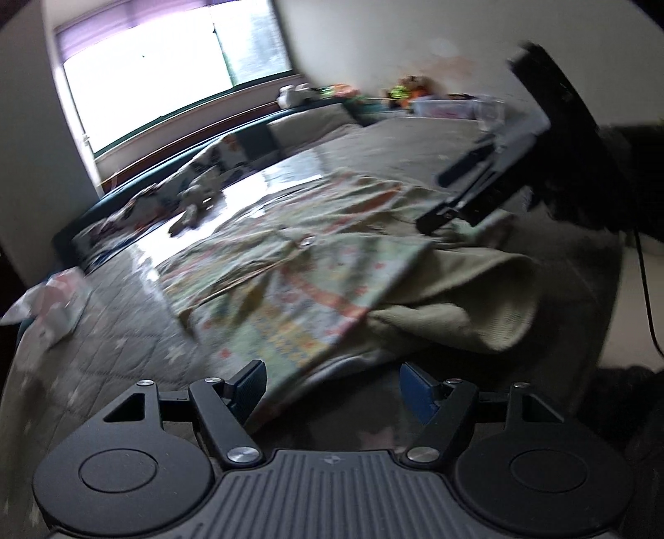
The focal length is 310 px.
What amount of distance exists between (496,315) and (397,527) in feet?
0.521

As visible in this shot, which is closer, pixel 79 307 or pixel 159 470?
pixel 159 470

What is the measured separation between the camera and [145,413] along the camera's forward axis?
6.9 cm

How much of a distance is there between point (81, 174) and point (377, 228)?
6.467ft

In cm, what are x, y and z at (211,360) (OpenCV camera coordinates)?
(-8.6, 4.7, 19.9)

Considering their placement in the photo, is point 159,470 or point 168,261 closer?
point 159,470

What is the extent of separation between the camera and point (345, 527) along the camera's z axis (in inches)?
1.54

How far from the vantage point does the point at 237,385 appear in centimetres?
10.7

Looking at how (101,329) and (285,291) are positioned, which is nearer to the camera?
(285,291)

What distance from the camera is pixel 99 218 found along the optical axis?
136.4 centimetres

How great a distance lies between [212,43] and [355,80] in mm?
1379

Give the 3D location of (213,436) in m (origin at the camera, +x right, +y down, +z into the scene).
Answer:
(-0.031, 0.037, 0.068)

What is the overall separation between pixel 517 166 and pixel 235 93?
2.786m

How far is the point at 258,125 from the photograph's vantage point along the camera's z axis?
5.818 ft

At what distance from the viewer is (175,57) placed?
5.955 ft

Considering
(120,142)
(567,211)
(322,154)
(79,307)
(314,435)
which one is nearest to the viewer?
(314,435)

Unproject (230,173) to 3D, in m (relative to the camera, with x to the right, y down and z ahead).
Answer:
(-0.620, -0.706, 1.671)

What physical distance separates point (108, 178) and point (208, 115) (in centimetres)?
100.8

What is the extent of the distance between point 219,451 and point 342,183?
44.5 centimetres

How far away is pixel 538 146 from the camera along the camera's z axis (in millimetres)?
167

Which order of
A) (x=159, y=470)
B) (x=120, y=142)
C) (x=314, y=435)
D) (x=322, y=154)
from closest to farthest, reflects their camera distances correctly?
(x=159, y=470), (x=314, y=435), (x=322, y=154), (x=120, y=142)

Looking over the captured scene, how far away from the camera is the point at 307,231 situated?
344 mm

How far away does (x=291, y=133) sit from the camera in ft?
6.023
